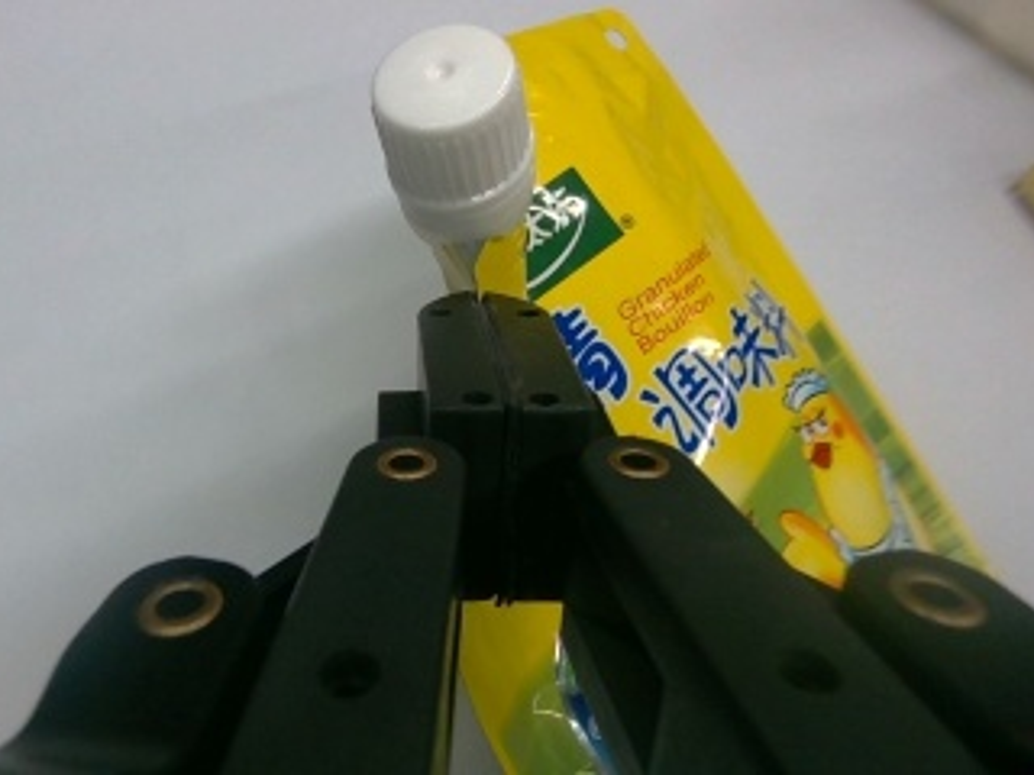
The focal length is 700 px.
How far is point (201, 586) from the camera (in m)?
0.061
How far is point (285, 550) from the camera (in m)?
0.180
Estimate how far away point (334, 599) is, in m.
0.058
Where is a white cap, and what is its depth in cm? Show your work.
Pixel: (453, 134)
Endpoints: (385, 147), (525, 121)
Apparent size = √((525 − 385)² + (147 − 121)²) = 142 px
Actual size ≈ 2.3 cm
Distance = focal length × actual size ÷ apparent size = 700 × 2.3 ÷ 142 = 11.3 cm
